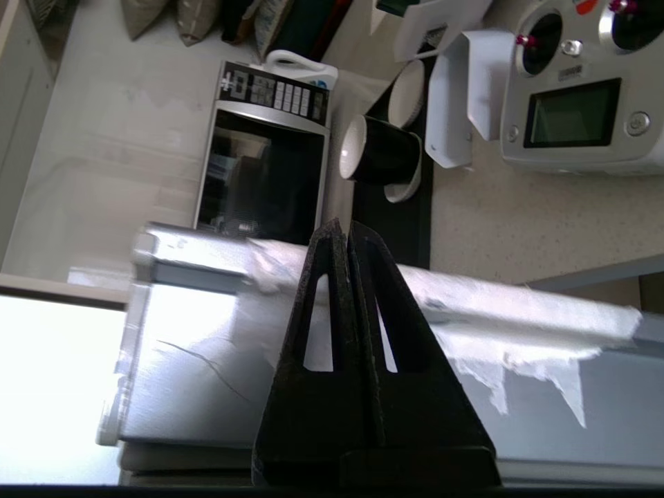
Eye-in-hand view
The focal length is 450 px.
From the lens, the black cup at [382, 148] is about 0.562 metres away.
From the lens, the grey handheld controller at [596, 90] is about 0.314 metres away.
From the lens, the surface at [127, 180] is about 1.211 metres away.
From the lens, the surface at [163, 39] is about 1.312 metres away.
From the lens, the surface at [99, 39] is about 1.246 metres away.
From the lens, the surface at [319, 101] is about 0.979 metres away.
